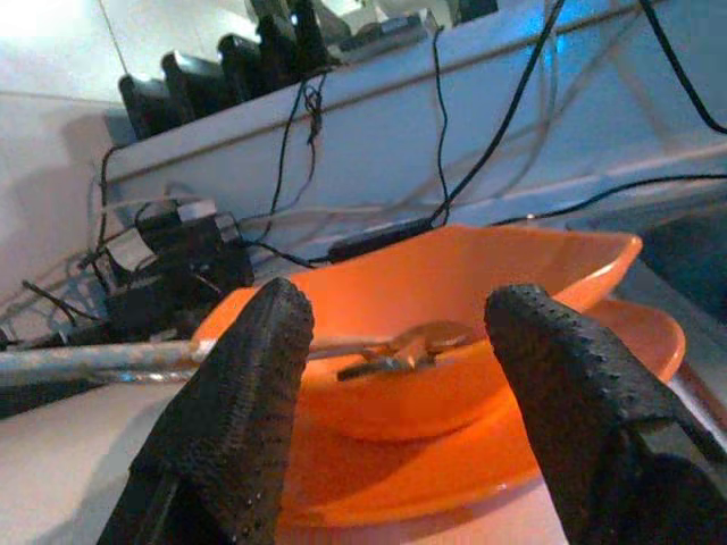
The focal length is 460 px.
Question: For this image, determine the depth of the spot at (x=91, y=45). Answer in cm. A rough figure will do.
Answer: 73 cm

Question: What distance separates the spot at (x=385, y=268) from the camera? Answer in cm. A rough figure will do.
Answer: 29 cm

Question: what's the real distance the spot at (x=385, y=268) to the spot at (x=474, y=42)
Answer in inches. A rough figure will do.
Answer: 13 in

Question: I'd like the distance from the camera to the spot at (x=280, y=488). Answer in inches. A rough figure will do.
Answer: 3 in

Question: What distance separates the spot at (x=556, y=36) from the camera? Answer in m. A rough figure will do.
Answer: 0.48 m

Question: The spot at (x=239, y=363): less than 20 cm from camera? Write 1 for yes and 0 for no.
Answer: 1

